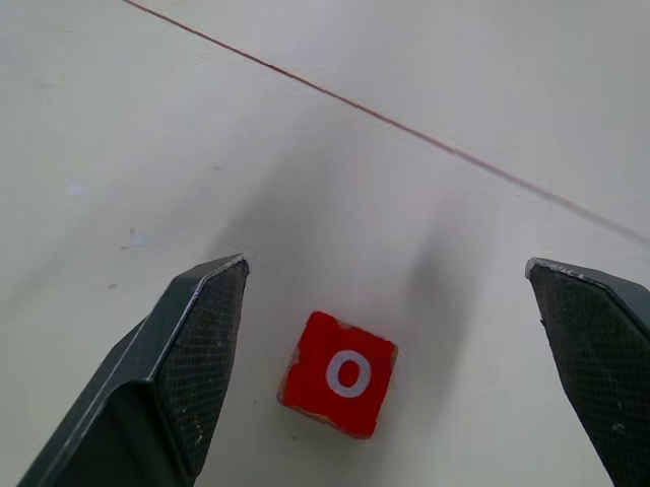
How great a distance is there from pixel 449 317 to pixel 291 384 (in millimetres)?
66

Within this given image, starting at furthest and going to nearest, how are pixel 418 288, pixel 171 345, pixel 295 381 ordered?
pixel 418 288
pixel 295 381
pixel 171 345

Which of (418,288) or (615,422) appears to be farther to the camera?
(418,288)

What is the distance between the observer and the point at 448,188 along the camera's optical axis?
0.580 ft

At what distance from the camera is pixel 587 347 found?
0.248ft

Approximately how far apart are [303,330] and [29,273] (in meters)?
0.094

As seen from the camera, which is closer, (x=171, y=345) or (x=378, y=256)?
(x=171, y=345)

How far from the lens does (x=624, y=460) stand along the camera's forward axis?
67mm

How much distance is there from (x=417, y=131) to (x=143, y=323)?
0.522 feet

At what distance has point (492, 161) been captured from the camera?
0.188 m

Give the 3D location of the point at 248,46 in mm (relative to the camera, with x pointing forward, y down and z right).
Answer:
(197, -98, -35)

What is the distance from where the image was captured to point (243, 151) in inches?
6.66

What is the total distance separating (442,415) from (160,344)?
100 mm

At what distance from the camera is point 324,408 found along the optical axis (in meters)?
0.111

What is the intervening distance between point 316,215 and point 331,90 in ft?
0.233

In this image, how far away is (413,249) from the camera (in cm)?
15.9

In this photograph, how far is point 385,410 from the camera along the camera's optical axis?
4.96 inches

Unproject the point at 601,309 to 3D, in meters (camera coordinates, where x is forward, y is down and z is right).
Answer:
(0.072, 0.012, 0.051)

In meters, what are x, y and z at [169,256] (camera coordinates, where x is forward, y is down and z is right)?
(0.143, 0.005, -0.054)

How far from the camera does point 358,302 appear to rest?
0.144m

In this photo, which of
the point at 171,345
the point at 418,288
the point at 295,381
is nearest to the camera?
the point at 171,345

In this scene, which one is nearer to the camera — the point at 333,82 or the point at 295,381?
the point at 295,381

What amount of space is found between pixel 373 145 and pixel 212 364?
13.3cm
